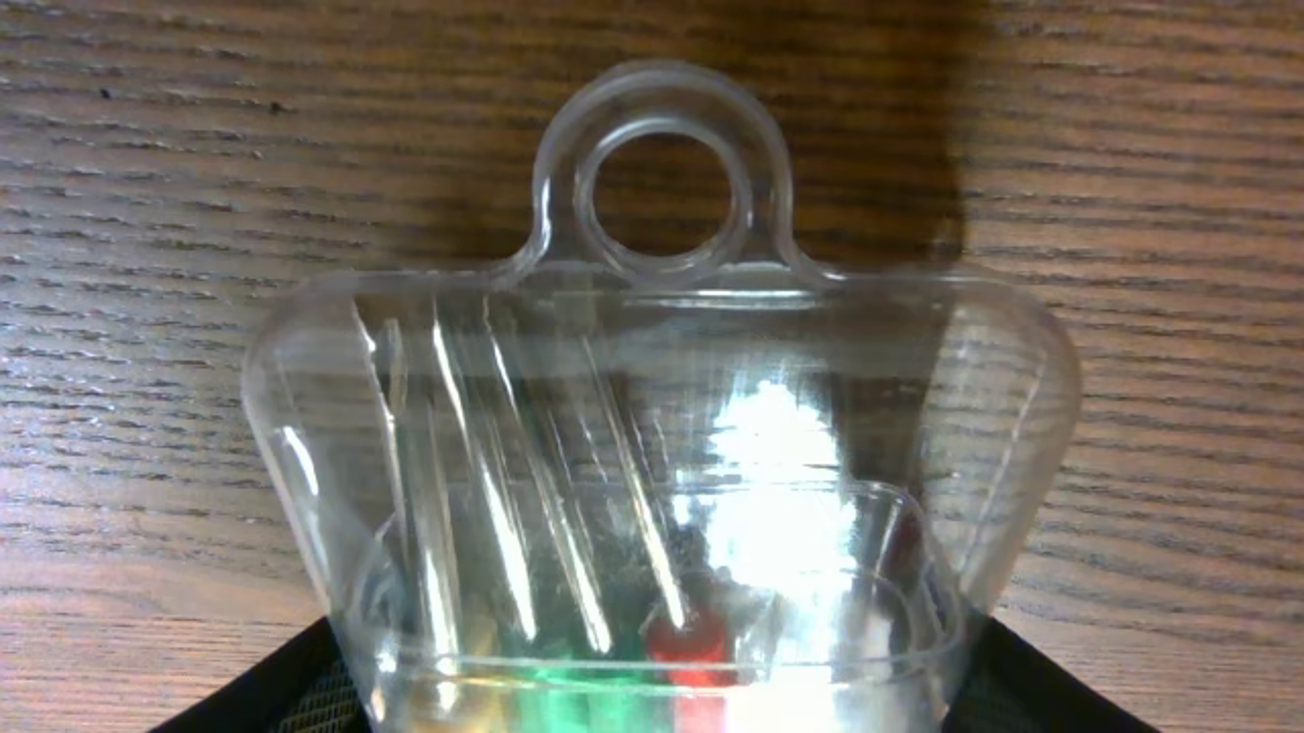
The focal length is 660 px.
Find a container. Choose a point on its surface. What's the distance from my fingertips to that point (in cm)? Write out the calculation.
Where the fingertips would meet: pixel (644, 606), depth: about 9.5 cm
Container: pixel (663, 475), depth: about 8.0 cm
Ahead = object depth - fingertip depth = 8.0 - 9.5 = -1.5 cm
Right of the fingertips: about 0.2 cm
Down from the fingertips: about -2.1 cm
Distance = sqrt(ahead^2 + right^2 + down^2) = sqrt((-1.5)^2 + 0.2^2 + (-2.1)^2) = 2.6 cm
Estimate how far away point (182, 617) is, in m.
0.101
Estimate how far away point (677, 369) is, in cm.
7.4
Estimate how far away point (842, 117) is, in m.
0.063
